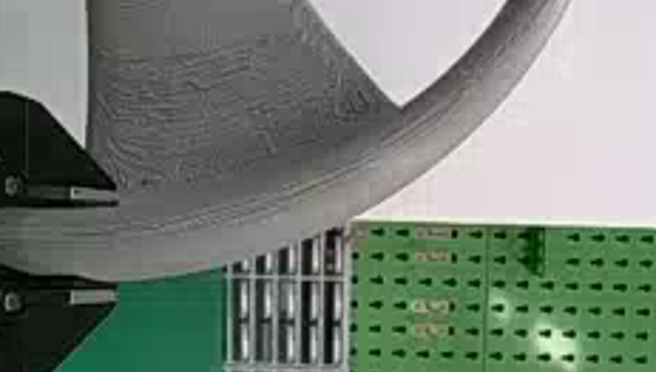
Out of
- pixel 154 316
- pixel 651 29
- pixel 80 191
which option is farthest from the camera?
pixel 154 316

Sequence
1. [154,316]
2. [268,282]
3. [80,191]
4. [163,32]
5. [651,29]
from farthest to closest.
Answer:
[268,282]
[154,316]
[651,29]
[163,32]
[80,191]

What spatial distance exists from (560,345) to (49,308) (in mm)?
1226

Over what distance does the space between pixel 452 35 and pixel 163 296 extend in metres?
0.563

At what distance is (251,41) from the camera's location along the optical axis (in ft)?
0.517

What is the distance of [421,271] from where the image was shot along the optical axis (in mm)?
1229

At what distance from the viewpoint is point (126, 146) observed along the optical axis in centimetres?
15.4

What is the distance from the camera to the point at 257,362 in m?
1.084

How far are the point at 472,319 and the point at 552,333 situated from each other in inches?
6.45

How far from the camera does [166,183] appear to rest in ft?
0.494

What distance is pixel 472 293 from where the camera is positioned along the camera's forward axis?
121.8cm

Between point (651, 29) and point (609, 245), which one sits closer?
point (651, 29)

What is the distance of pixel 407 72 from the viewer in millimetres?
378

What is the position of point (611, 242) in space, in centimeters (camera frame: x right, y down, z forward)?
(57.0, 11.4, 119.6)

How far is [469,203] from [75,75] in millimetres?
256

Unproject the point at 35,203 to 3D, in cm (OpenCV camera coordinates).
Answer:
(-6.0, 0.4, 12.8)

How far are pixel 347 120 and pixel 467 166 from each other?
0.233m

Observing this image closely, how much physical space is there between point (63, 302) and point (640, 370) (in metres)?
1.299

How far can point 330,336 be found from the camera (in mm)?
1084

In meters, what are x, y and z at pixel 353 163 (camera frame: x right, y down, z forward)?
(0.006, -0.005, 0.133)

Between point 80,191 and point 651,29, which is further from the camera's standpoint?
point 651,29

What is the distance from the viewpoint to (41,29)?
0.399 meters

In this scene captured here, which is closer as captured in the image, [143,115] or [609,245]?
[143,115]
